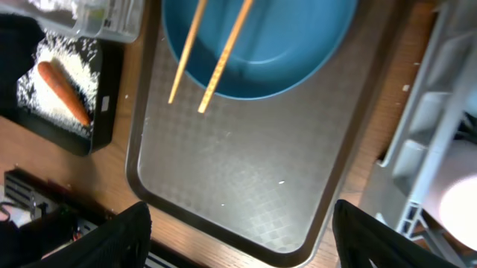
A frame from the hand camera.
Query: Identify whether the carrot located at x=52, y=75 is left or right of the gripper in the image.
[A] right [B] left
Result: [B] left
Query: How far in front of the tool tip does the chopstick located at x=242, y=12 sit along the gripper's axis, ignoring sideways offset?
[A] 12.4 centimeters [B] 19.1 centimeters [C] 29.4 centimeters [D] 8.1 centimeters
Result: [B] 19.1 centimeters
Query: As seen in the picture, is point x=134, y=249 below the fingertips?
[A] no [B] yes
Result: [B] yes
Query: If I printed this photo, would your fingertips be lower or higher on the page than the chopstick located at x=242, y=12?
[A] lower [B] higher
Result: [A] lower
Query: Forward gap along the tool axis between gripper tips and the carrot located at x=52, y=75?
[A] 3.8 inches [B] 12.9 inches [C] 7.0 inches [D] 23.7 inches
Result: [B] 12.9 inches
